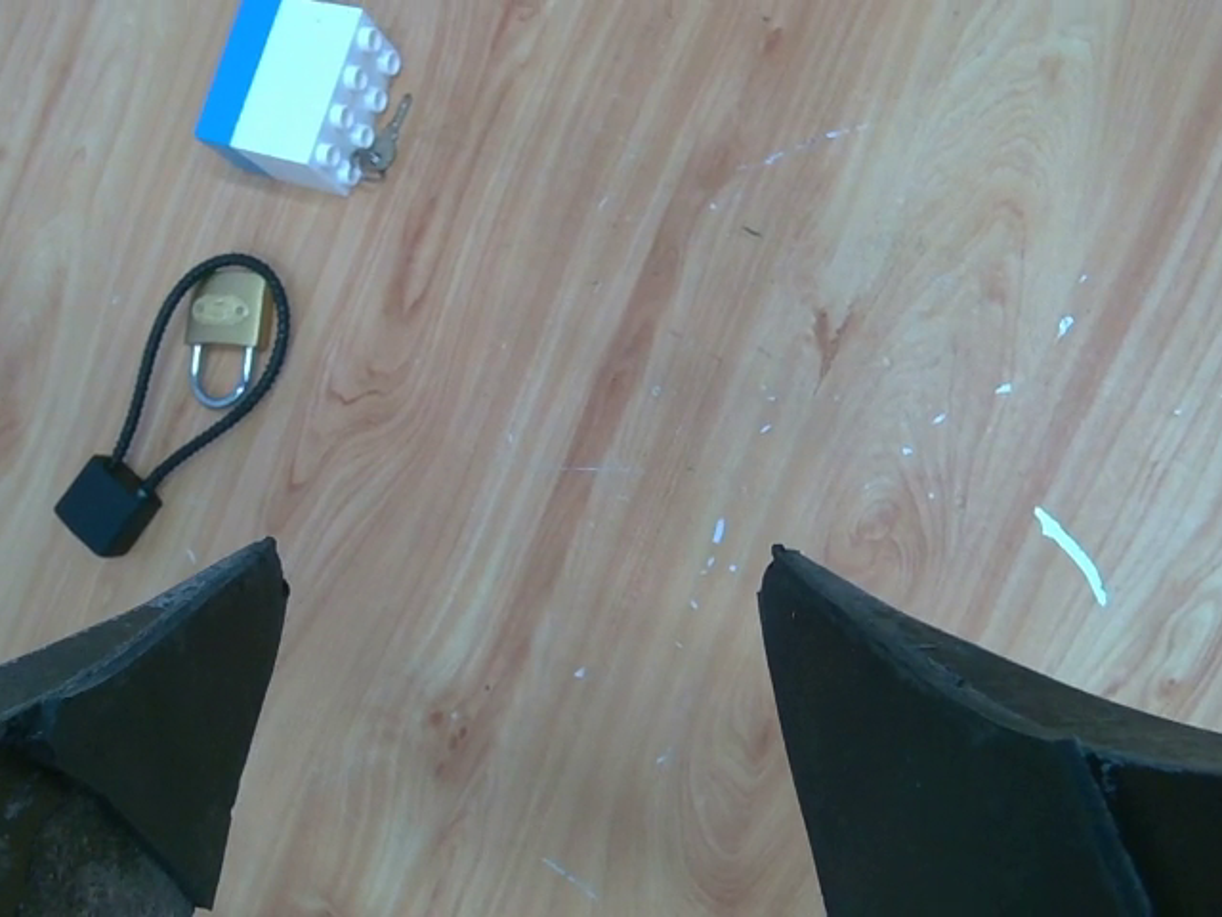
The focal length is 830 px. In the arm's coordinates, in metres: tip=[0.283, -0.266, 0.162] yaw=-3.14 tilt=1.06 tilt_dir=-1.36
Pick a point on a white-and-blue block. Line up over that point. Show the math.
White-and-blue block: pixel (310, 65)
Spot straight below the gripper: (671, 572)
Offset right in the picture ≈ -0.130 m
Offset up in the picture ≈ 0.192 m
Picture right, in the arm's axes = (cos(yaw), sin(yaw)) = (cos(-3.14), sin(-3.14)) = (-1.000, -0.002)
Picture up, in the arm's axes = (-sin(yaw), cos(yaw)) = (0.002, -1.000)
Move = offset right × picture right + offset up × picture up = -0.130 × (-1.000, -0.002) + 0.192 × (0.002, -1.000) = (0.130, -0.192) m
New position = tip + move = (0.283, -0.266) + (0.130, -0.192) = (0.413, -0.458) m
Length of the move = √(0.130² + (-0.192)²) = 0.232 m
Lined up already (within 0.02 m)? 0.232 ≥ 0.02, so no
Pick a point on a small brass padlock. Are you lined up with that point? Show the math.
Small brass padlock: pixel (226, 306)
Spot straight below the gripper: (671, 572)
Offset right in the picture ≈ -0.180 m
Offset up in the picture ≈ 0.107 m
Picture right, in the arm's axes = (cos(yaw), sin(yaw)) = (cos(-3.14), sin(-3.14)) = (-1.000, -0.002)
Picture up, in the arm's axes = (-sin(yaw), cos(yaw)) = (0.002, -1.000)
Move = offset right × picture right + offset up × picture up = -0.180 × (-1.000, -0.002) + 0.107 × (0.002, -1.000) = (0.180, -0.107) m
New position = tip + move = (0.283, -0.266) + (0.180, -0.107) = (0.463, -0.373) m
Length of the move = √(0.180² + (-0.107)²) = 0.209 m
Lined up (within 0.02 m)? 0.209 ≥ 0.02, so no
